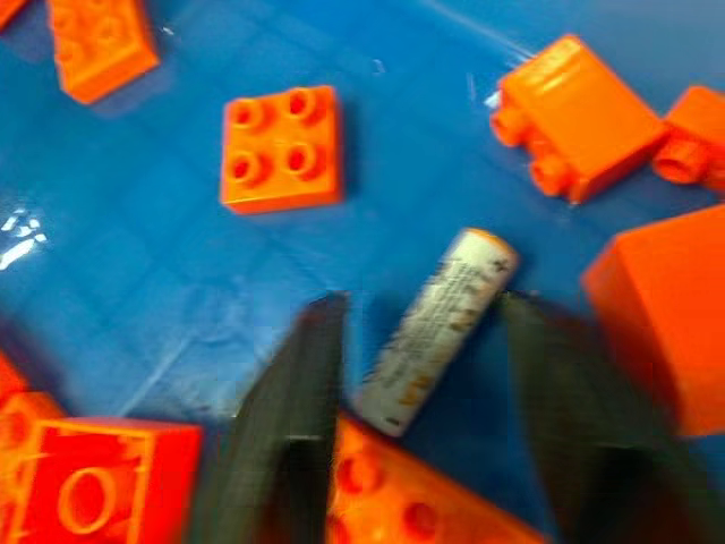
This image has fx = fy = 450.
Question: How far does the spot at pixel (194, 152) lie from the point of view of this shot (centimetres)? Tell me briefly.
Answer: The spot at pixel (194, 152) is at a depth of 14.2 centimetres.

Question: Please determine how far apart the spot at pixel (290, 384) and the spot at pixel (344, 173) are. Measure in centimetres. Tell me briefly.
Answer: Going straight from the spot at pixel (290, 384) to the spot at pixel (344, 173) covers 7.4 centimetres.

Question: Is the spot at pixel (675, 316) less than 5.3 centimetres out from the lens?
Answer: No.

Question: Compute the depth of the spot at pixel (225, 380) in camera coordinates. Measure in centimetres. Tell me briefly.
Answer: The distance between the lens and the spot at pixel (225, 380) is 12.1 centimetres.

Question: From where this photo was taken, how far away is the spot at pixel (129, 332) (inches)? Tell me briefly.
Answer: The spot at pixel (129, 332) lies at roughly 5.2 inches from the camera.

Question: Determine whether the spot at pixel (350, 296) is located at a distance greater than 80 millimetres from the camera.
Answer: Yes.

